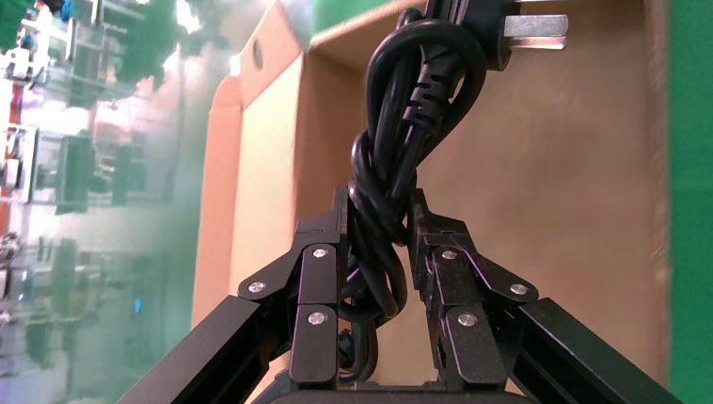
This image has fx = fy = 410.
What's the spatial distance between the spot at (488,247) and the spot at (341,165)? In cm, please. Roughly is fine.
11 cm
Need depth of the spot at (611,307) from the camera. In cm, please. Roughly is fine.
18 cm
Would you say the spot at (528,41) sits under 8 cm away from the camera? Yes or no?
no
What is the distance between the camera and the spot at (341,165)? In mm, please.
276 mm
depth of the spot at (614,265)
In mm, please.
177 mm
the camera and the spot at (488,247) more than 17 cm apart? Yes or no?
yes
